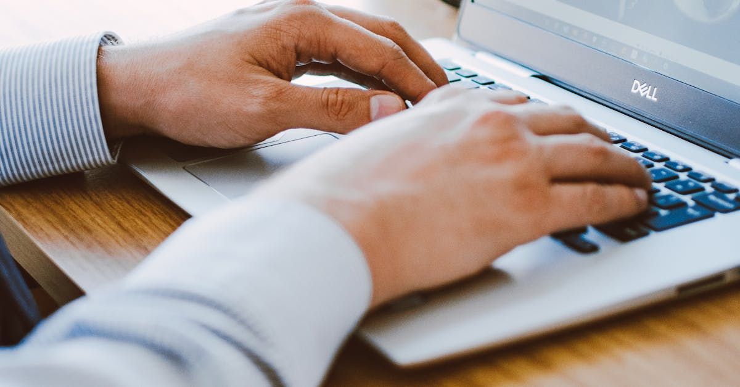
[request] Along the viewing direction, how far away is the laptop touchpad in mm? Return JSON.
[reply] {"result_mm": 609}
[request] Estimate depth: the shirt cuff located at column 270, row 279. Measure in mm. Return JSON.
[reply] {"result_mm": 448}
